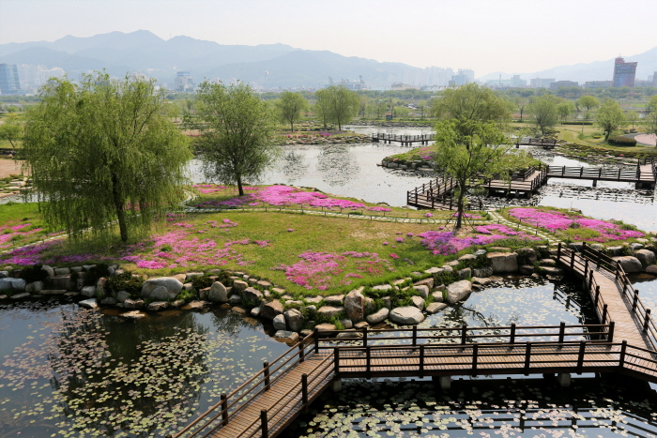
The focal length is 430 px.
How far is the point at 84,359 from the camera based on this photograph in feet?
72.4

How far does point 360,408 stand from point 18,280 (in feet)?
85.2

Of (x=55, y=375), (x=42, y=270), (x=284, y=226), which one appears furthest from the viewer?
(x=284, y=226)

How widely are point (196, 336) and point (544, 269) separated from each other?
2471 centimetres

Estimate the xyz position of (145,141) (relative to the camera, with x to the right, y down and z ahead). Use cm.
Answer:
(-1378, -588, 3228)

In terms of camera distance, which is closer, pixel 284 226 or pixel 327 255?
pixel 327 255

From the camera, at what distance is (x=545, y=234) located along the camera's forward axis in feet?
119

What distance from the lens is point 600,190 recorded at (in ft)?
204

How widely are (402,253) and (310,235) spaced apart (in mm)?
8097

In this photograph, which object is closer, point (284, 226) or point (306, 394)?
point (306, 394)

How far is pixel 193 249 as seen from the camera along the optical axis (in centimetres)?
3325

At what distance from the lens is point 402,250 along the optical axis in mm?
32656

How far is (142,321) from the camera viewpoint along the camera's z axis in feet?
86.1

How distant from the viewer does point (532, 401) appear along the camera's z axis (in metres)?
18.8

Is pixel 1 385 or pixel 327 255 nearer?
pixel 1 385

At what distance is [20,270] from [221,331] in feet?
55.3

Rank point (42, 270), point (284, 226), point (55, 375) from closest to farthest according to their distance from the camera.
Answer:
point (55, 375), point (42, 270), point (284, 226)

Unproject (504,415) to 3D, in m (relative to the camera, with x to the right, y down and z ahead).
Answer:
(7.36, 8.25, 17.89)

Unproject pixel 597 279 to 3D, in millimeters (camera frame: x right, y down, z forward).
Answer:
(17557, 3983, 27922)

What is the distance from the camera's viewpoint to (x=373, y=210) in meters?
43.6

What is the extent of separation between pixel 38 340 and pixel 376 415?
1922 centimetres

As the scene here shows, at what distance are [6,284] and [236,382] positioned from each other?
20875 mm

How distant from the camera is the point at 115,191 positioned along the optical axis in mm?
31562
